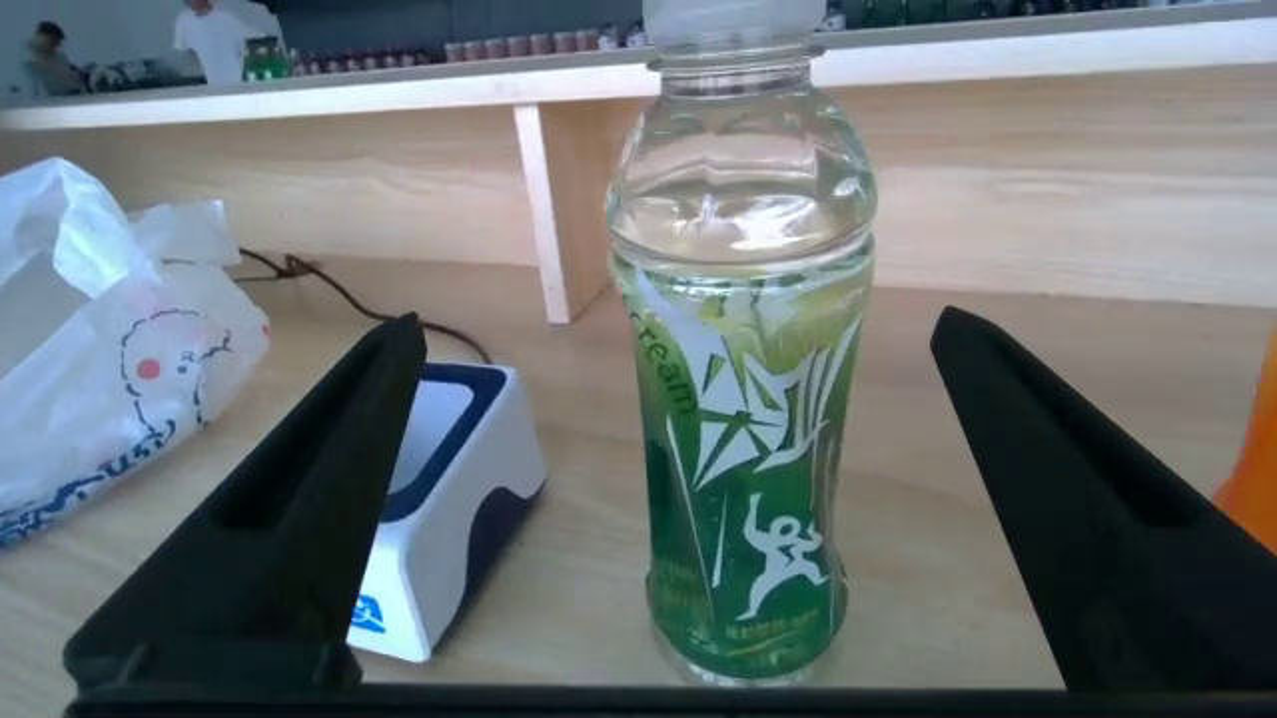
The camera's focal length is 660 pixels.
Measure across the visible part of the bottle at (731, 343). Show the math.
Real size ≈ 5.5 cm
Edges: (635, 343), (856, 343)
Apparent size = 856 - 635 = 221 px
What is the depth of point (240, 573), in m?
0.069
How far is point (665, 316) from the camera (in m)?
0.156
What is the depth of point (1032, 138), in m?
0.422
